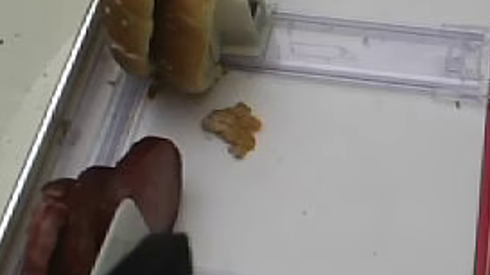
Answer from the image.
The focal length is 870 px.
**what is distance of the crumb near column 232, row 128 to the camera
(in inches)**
15.0

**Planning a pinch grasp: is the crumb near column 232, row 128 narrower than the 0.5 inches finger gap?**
No.

